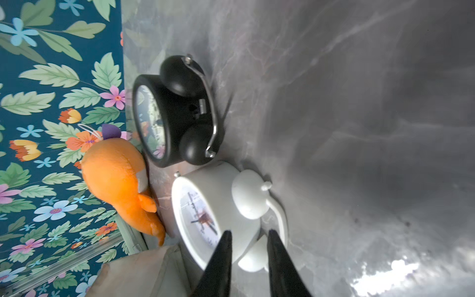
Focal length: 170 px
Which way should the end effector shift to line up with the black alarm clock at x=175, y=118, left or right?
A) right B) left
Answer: B)
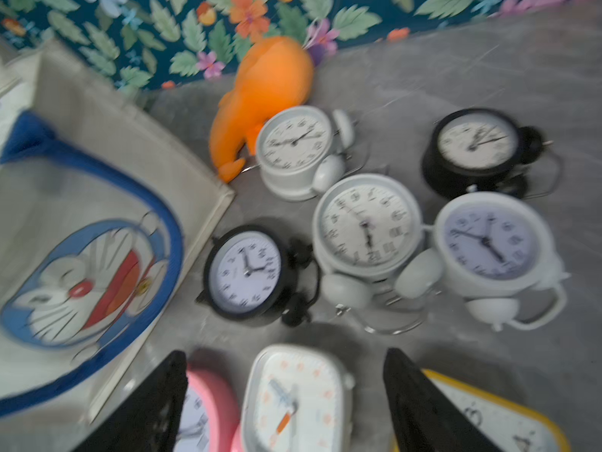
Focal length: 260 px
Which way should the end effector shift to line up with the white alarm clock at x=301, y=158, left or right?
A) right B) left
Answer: A)
